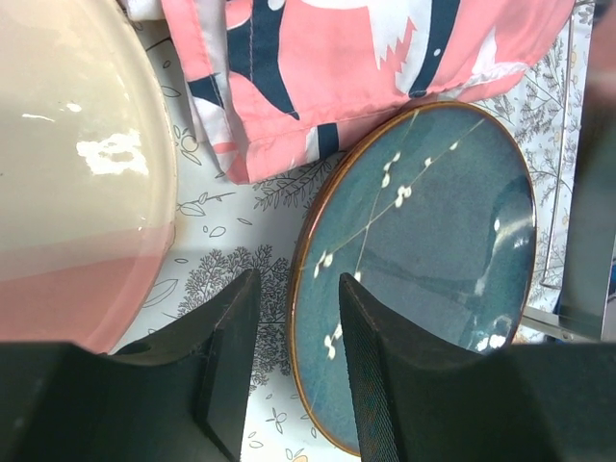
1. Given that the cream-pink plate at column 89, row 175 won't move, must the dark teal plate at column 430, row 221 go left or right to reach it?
Left
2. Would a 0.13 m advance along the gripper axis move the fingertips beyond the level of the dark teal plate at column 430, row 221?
Yes
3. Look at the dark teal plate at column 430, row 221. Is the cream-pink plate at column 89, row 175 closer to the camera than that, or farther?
Closer
